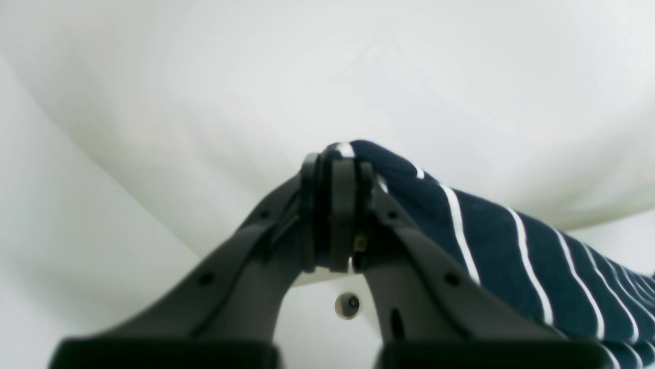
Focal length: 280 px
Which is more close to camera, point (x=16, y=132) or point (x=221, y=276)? point (x=221, y=276)
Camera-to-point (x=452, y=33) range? 43.3 centimeters
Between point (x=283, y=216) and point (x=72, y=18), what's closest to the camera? point (x=283, y=216)
